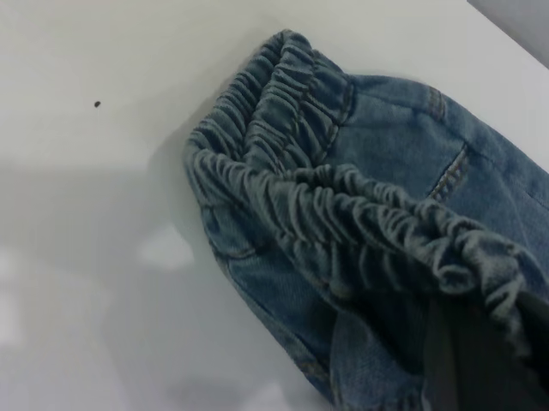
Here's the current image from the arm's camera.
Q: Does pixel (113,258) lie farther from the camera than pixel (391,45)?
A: Nope
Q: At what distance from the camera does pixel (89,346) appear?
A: The camera is 21.6 cm from pixel (89,346).
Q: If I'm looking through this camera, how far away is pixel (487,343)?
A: Close to 10.2 cm.
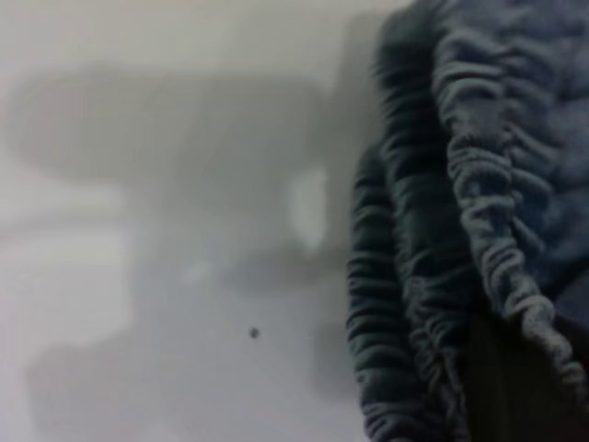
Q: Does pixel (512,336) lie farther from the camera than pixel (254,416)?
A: Nope
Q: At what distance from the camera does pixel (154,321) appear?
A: The camera is 17.5 cm from pixel (154,321).
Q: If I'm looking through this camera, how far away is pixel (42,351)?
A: Close to 16.8 cm.
